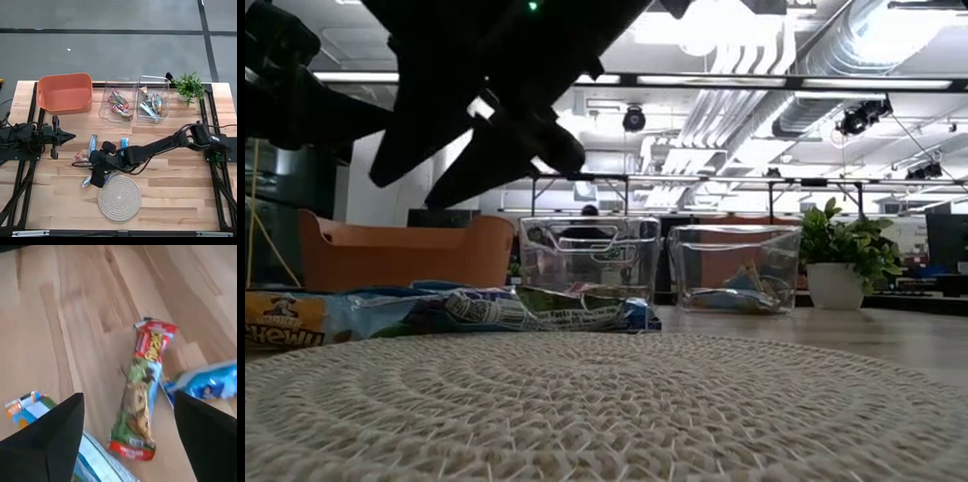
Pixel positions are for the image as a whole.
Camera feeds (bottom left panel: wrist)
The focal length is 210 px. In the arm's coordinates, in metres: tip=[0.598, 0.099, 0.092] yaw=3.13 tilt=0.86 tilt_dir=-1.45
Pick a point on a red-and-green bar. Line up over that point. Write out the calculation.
Red-and-green bar: at (142, 393)
Going straight down, the gripper lands at: (135, 428)
Error right in the image ≈ 0.008 m
Error up in the image ≈ 0.028 m
Image right, in the arm's axes = (cos(yaw), sin(yaw)) = (cos(3.13), sin(3.13)) = (-1.000, 0.012)
Image up, in the arm's axes = (-sin(yaw), cos(yaw)) = (-0.012, -1.000)
Move = error right × image right + error up × image up = 0.008 × (-1.000, 0.012) + 0.028 × (-0.012, -1.000) = (-0.008, -0.028) m
New position = tip + move = (0.598, 0.099) + (-0.008, -0.028) = (0.590, 0.071) m
Distance to move = √((-0.008)² + (-0.028)²) = 0.029 m
Lined up before the move (within 0.02 m)? 0.029 ≥ 0.02, so no
